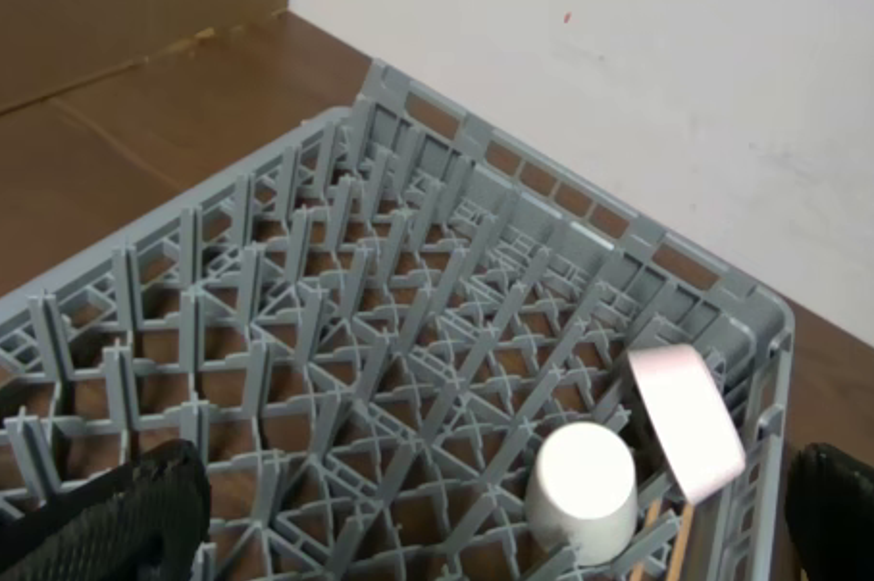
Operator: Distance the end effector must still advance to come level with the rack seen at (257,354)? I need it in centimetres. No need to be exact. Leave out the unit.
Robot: 28
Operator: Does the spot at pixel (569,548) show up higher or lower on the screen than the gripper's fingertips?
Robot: lower
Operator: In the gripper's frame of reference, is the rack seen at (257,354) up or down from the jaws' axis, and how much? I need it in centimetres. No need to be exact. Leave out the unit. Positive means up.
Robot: -18
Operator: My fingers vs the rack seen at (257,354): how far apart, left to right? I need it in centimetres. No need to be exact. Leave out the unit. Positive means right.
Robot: -16
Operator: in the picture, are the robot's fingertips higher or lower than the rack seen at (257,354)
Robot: lower
